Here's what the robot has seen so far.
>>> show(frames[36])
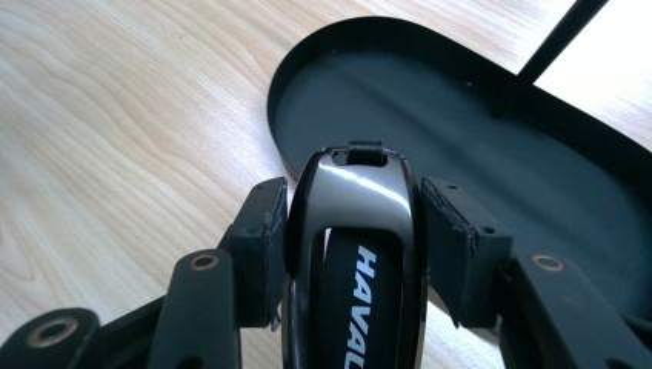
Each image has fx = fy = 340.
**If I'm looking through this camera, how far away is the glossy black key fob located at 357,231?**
84 millimetres.

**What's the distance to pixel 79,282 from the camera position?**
226 millimetres.

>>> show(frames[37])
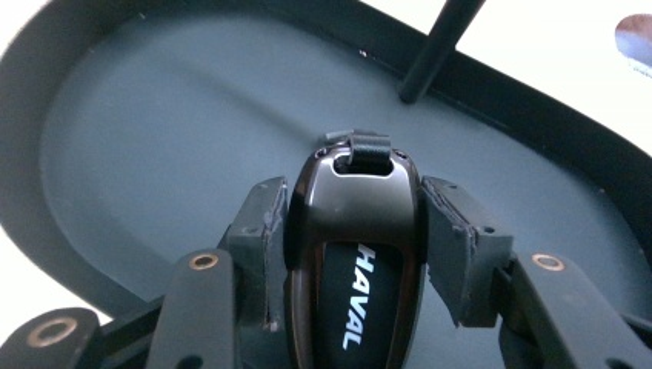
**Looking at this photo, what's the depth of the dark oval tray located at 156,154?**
153 millimetres.

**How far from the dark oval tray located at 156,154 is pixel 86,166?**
30 millimetres.

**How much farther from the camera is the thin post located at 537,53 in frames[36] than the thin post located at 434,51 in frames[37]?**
68 millimetres.

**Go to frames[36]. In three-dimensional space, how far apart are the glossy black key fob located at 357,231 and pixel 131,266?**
206 millimetres.

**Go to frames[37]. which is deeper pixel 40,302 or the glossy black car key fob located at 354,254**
Pixel 40,302.

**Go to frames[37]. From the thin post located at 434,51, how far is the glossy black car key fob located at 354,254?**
94 millimetres.

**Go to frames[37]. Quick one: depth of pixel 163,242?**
143 millimetres.

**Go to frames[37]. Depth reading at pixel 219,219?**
147 millimetres.

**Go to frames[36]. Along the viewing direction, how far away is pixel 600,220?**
228 millimetres.

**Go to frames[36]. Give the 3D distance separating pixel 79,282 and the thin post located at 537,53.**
331 millimetres.

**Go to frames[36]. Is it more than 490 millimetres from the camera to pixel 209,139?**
No.

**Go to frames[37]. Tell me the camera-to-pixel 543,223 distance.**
155 millimetres.

